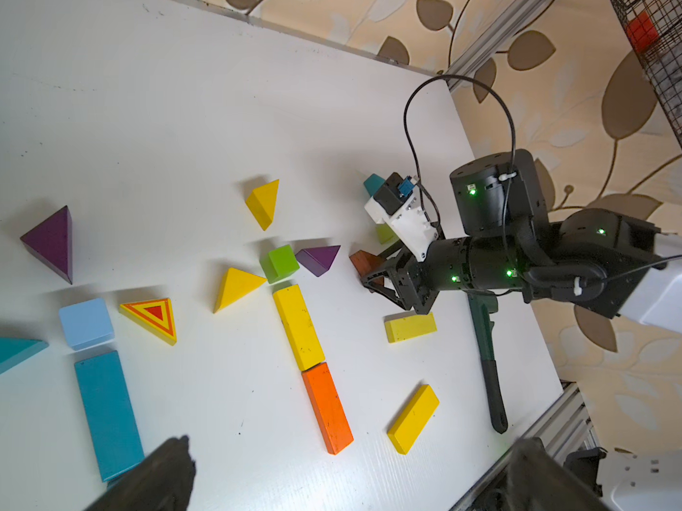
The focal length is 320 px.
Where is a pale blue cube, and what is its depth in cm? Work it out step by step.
Pixel: (86, 322)
Edges: (79, 303), (93, 346)
Span in the image = sqrt((93 - 79)^2 + (346 - 303)^2) = 45 px
Real span: about 3.4 cm
Distance from the camera = focal length * real span / span in the image = 320 * 3.4 / 45 = 24.2 cm
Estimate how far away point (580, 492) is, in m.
0.07
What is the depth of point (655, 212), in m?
0.58
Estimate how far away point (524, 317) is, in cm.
66.2
